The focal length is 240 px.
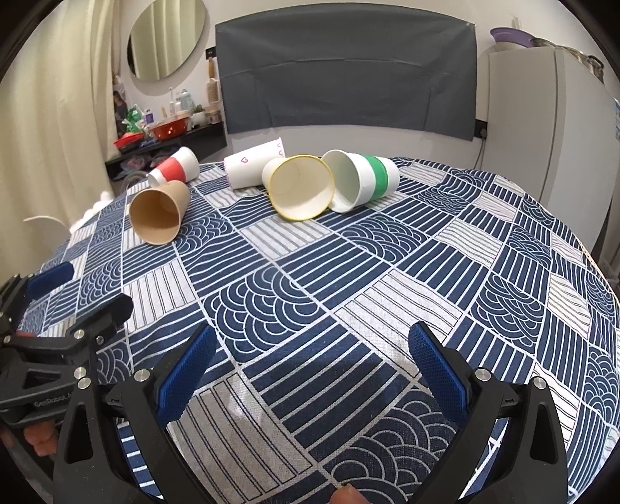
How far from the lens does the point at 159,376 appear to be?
0.211 ft

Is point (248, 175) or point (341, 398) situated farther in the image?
point (248, 175)

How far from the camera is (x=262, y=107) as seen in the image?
907 mm

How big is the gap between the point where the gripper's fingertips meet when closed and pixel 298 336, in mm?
27

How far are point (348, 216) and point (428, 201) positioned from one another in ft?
0.438

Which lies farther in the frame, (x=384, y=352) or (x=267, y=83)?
(x=267, y=83)

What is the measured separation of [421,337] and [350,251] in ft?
0.430

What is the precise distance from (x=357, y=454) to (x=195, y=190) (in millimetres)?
426

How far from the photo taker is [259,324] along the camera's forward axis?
0.524 ft

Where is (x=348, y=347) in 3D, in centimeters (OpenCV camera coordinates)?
(2.6, 5.6, 14.2)

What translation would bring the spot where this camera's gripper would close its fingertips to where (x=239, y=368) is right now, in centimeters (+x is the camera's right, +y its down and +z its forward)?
(-4.4, 3.2, 0.4)

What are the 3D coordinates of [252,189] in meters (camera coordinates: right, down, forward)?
(-0.085, -0.106, 0.348)

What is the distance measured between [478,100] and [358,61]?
55.6 cm

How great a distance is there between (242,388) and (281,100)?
42.16 inches

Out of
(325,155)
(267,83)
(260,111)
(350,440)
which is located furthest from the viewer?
(260,111)

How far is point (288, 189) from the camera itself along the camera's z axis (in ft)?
0.852

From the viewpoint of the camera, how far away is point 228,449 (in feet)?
0.300

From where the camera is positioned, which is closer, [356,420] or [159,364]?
[159,364]

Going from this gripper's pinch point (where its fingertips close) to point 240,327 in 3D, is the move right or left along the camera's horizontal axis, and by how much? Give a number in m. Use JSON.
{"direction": "left", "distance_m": 0.048}

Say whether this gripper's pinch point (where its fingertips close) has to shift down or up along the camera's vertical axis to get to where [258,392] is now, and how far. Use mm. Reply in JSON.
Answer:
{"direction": "down", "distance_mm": 41}

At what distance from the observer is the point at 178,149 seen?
86.3 centimetres

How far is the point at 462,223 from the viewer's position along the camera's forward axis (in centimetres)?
25.0

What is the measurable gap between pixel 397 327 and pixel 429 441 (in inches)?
3.20

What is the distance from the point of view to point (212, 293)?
185 mm

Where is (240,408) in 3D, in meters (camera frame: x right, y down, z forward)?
(-0.039, 0.085, 0.112)

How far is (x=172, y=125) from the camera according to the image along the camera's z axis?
71.6 cm

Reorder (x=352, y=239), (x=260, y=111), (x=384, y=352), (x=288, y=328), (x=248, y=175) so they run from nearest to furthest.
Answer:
(x=384, y=352) → (x=288, y=328) → (x=352, y=239) → (x=248, y=175) → (x=260, y=111)
